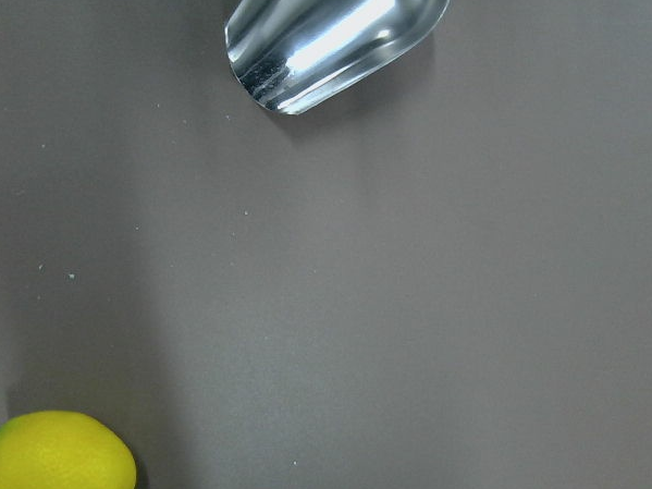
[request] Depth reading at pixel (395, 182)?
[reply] About 34.3 centimetres from the camera.
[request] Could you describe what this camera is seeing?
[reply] A shiny metal scoop is partly in view at the top of a plain grey-brown surface. A rounded yellow object sits in the bottom left corner, and the rest of the surface is mostly bare apart from a few tiny specks.
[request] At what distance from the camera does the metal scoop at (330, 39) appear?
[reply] 30.6 centimetres from the camera.
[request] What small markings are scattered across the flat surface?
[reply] Tiny pale specks
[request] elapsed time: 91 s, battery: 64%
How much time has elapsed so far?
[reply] 91 seconds
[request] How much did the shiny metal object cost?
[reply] The photo can't tell me its price.
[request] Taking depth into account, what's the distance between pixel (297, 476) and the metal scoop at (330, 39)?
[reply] The distance is about 29.6 centimetres.
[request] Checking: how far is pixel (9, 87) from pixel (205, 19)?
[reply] Roughly 12.6 centimetres.
